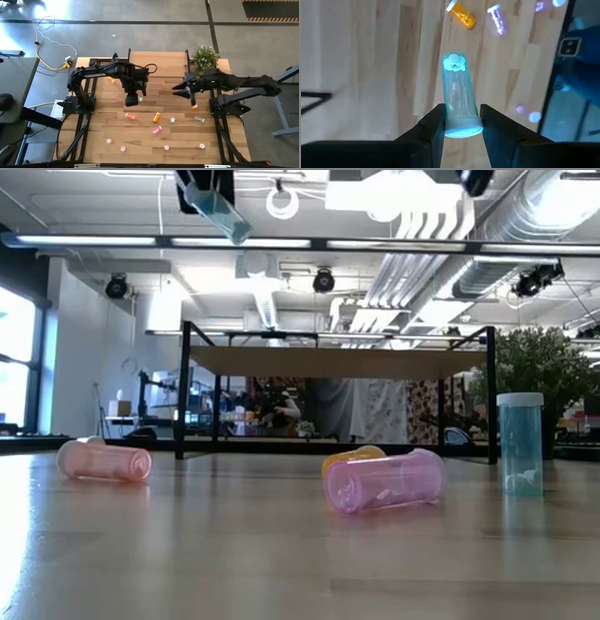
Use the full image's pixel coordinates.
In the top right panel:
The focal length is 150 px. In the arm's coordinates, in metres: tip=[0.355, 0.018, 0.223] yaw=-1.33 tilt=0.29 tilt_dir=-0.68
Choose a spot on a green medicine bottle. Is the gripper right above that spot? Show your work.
Green medicine bottle: pixel (459, 103)
Spot straight below the gripper: (465, 111)
Error right in the picture ≈ -0.007 m
Error up in the picture ≈ 0.009 m
Picture right, in the arm's axes = (cos(yaw), sin(yaw)) = (cos(-1.33), sin(-1.33)) = (0.238, -0.971)
Picture up, in the arm's axes = (-sin(yaw), cos(yaw)) = (0.971, 0.238)
Move = error right × picture right + error up × picture up = -0.007 × (0.238, -0.971) + 0.009 × (0.971, 0.238) = (0.007, 0.009) m
Target = tip + move = (0.355, 0.018) + (0.007, 0.009) = (0.362, 0.027) m
Length of the move = √(0.007² + 0.009²) = 0.011 m
Lined up (within 0.02 m)? 0.011 < 0.02, so yes
